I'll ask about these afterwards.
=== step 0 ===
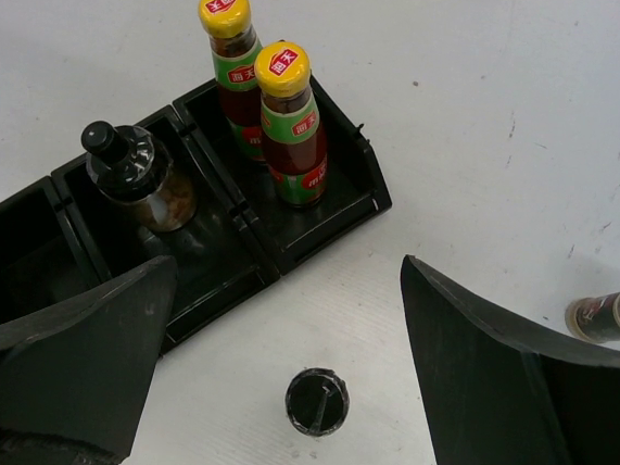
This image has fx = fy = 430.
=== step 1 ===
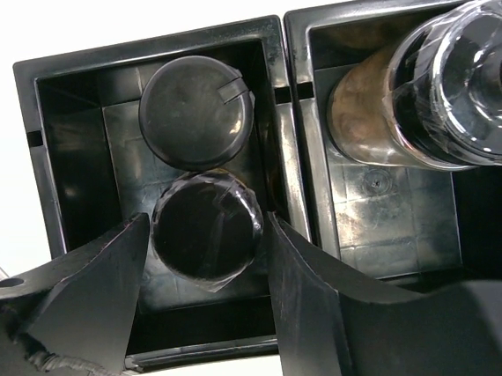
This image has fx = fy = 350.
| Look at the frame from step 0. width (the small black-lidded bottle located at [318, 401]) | 4.1 cm |
